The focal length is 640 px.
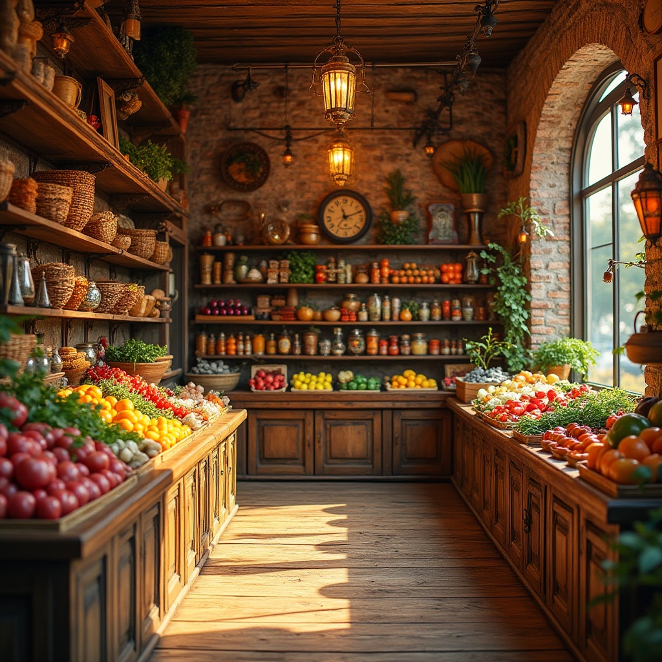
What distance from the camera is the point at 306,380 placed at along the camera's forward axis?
22.0ft

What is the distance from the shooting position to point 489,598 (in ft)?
11.9

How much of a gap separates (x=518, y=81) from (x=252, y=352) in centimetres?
392

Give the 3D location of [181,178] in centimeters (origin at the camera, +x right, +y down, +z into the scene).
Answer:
(-151, -155, 655)

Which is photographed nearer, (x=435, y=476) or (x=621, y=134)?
(x=621, y=134)

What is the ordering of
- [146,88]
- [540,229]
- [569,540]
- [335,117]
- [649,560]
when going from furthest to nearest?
[540,229] → [146,88] → [335,117] → [569,540] → [649,560]

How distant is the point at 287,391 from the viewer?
6766 millimetres

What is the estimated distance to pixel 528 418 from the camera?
163 inches

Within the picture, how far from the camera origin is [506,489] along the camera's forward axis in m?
4.25

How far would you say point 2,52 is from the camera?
265 cm

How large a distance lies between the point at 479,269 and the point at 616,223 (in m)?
1.89

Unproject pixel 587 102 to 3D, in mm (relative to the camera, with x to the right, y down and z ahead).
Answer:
(2255, -2005, 5656)

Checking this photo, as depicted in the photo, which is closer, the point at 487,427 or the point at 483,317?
the point at 487,427

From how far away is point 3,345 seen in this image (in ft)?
9.80

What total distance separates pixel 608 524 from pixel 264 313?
485 cm

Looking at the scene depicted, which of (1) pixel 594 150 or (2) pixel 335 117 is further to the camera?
(1) pixel 594 150

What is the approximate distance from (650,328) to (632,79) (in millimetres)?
1526

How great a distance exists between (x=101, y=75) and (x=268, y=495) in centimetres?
377

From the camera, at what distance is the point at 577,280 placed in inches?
241

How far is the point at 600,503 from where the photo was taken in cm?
256

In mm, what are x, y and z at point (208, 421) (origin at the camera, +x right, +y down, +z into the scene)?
(-898, 661, 4727)

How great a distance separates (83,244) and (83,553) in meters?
2.51

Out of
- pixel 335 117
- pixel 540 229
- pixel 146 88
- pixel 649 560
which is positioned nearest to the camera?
pixel 649 560
